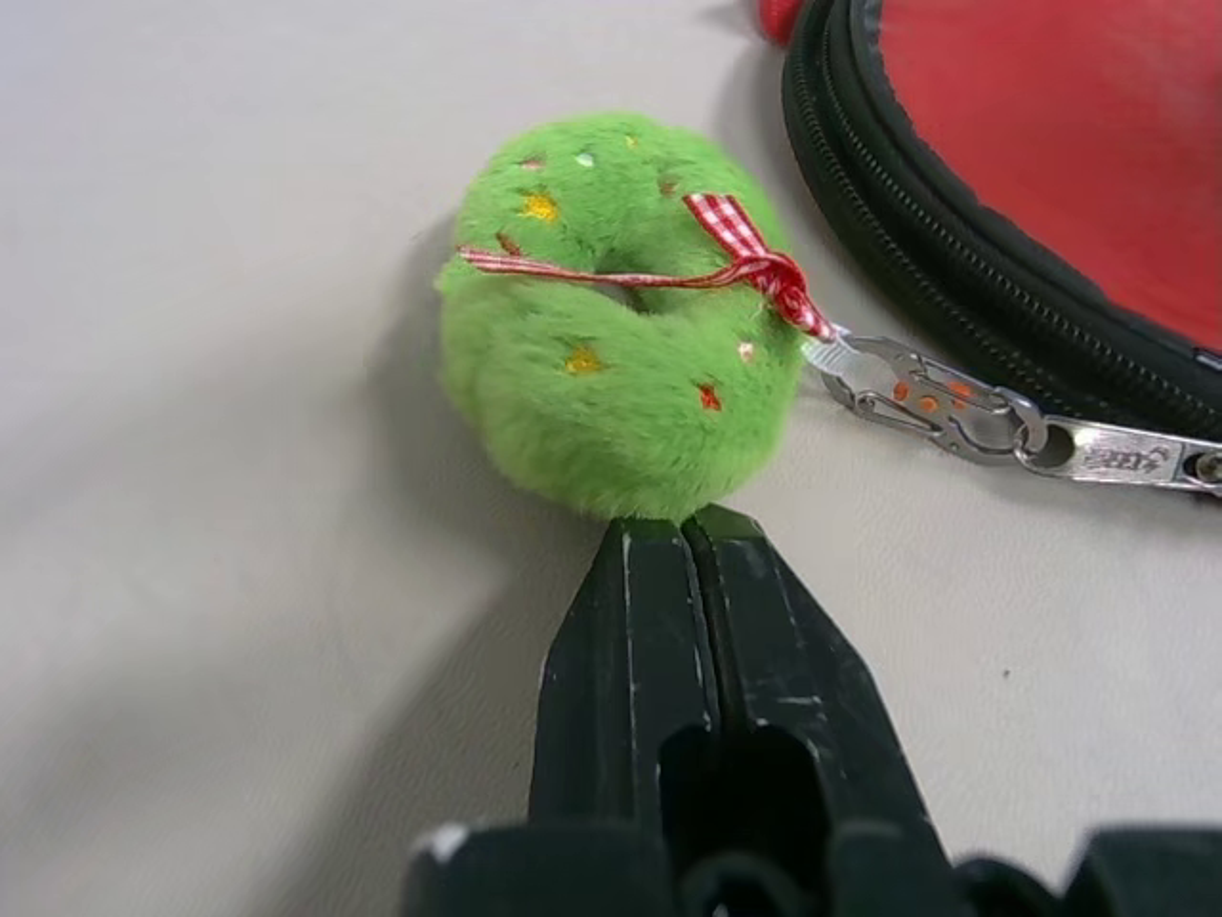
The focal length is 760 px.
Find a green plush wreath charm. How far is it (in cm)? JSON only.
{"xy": [642, 405], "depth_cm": 8.8}
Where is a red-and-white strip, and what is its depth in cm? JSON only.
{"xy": [757, 266], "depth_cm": 9.9}
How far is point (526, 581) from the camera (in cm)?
10.5
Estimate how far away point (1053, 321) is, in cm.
11.0
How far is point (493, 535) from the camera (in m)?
0.11
